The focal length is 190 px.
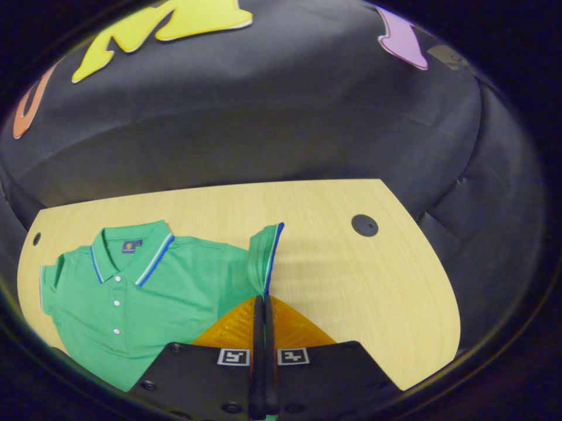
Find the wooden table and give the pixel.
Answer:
(351, 280)

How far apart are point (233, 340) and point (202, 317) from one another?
0.449 feet

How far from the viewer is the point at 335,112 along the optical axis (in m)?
0.284

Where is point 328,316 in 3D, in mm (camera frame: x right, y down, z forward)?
(65, 151, 198)

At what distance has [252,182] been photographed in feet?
1.283

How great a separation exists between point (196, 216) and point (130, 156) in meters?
0.196

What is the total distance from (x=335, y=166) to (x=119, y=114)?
0.450 meters

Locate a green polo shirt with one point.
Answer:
[146,292]

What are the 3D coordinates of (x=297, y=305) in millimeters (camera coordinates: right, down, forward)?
(24, 135, 208)

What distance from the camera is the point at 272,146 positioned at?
32.8 cm

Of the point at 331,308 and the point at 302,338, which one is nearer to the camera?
the point at 302,338

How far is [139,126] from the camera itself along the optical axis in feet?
0.721

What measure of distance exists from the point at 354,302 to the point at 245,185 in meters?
0.314

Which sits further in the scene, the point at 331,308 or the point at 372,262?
the point at 372,262

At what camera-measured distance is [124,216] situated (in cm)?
28.0

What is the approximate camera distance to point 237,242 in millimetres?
273

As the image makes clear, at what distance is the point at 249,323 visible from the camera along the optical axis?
9.3cm

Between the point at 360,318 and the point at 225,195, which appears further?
the point at 225,195

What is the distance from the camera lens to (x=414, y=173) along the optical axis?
0.418 metres
